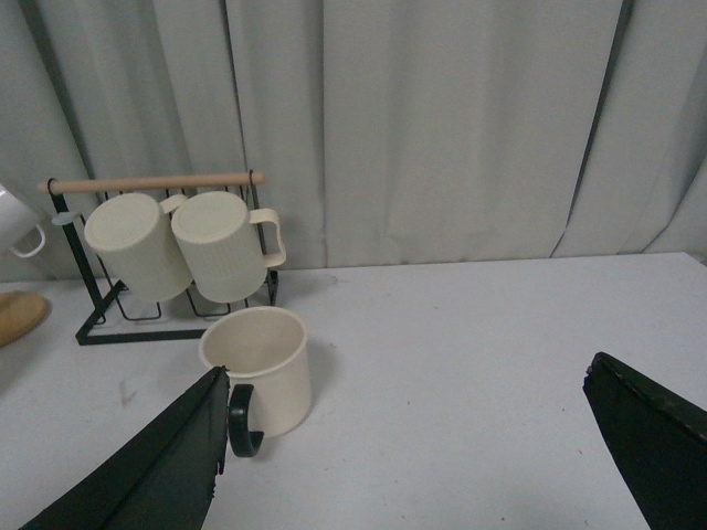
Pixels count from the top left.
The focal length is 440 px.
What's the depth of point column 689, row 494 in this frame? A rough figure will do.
73 mm.
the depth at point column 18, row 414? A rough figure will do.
423 mm.
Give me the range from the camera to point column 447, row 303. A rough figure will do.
567 mm.
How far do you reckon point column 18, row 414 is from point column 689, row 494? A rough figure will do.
528 mm.
